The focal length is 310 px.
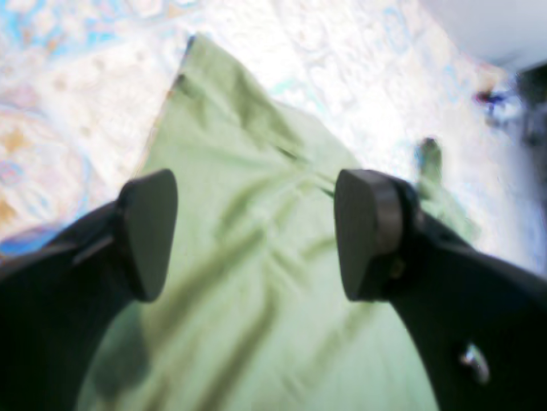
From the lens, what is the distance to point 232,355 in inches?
10.21

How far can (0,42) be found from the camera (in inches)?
7.59

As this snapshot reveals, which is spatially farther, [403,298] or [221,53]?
[221,53]

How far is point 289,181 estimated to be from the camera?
33.7cm

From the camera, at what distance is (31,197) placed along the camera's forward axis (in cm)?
18.9

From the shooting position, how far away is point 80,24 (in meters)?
0.225

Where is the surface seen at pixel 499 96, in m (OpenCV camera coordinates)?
(0.628, -0.301, 0.871)

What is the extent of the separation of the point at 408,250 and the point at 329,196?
300mm

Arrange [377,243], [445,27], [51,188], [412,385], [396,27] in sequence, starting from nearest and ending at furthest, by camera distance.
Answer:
[377,243] → [51,188] → [412,385] → [396,27] → [445,27]

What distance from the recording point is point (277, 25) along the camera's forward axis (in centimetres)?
36.6

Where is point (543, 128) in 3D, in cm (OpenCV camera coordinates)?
(110.6, -31.3, 128.2)

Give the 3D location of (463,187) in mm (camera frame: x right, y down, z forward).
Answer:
(409, -38, 675)

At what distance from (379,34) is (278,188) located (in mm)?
382

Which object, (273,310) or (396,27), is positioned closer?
(273,310)

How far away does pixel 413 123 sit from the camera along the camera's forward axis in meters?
0.566

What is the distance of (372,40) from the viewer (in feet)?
1.673

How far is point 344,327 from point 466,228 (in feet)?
1.448

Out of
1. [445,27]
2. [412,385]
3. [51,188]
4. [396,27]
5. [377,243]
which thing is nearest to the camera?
[377,243]

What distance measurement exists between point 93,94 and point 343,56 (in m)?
0.348

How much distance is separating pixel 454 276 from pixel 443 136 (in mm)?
670

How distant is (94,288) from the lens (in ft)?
0.242

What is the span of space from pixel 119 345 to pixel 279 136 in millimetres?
242
